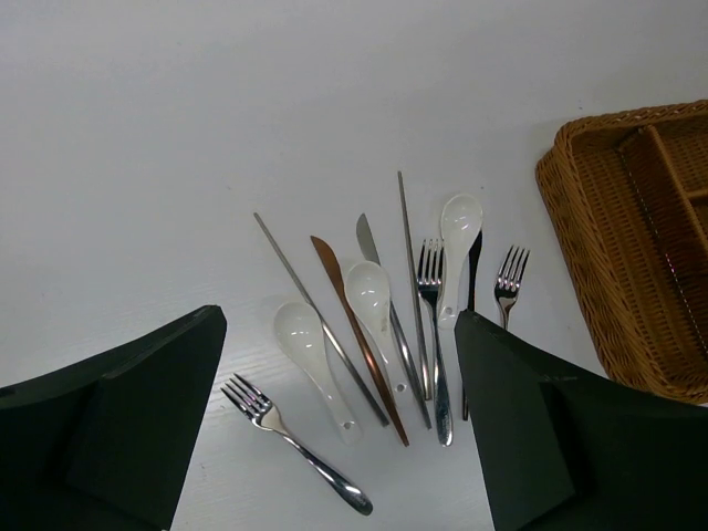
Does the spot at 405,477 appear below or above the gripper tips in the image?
The spot at 405,477 appears below the gripper tips in the image.
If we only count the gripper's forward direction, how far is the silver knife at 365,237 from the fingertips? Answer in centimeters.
Looks like 21.9 centimeters.
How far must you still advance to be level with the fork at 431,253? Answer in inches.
Close to 8.3 inches.
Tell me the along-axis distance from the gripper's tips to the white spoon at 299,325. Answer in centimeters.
12.7 centimeters more.
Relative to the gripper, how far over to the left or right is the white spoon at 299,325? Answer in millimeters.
44 millimeters left to line up with the white spoon at 299,325.
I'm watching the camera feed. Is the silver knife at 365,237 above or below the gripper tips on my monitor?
In the image, the silver knife at 365,237 is above the gripper tips.
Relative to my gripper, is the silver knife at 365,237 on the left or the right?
Right, as far as I can tell.
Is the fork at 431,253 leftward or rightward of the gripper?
The fork at 431,253? right.
